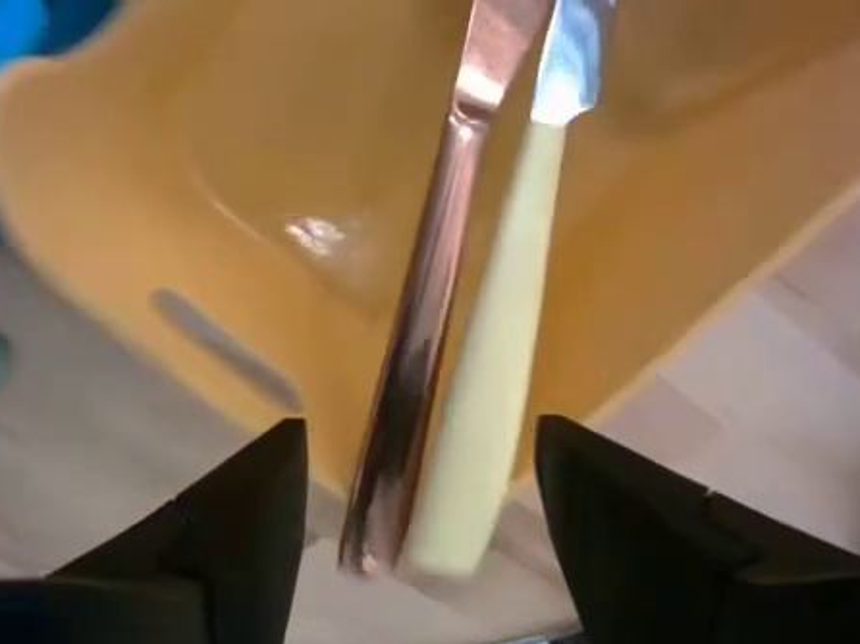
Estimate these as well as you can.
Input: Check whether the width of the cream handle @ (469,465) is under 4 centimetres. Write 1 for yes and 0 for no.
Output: 1
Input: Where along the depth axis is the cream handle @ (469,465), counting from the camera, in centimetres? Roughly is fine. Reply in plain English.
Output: From the viewpoint of this photo, the cream handle @ (469,465) is 14 centimetres away.
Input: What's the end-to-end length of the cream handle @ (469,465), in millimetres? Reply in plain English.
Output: The true length of the cream handle @ (469,465), not its pixel size, is 110 millimetres.
